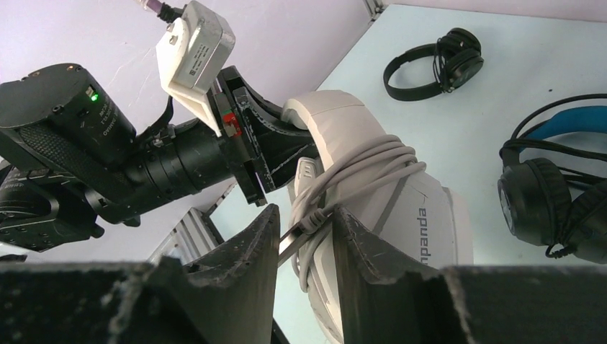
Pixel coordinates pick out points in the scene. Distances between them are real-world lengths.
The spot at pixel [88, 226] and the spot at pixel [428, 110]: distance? 0.537 meters
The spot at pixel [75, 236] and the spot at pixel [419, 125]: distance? 0.522 meters
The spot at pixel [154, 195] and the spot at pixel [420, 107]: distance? 0.497 meters
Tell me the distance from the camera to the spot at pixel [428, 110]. 0.567 meters
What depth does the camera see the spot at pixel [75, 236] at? 0.240 meters
